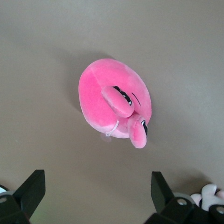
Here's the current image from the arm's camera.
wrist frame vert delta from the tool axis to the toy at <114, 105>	up 7 cm
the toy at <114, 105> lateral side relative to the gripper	right
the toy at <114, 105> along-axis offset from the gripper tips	12 cm
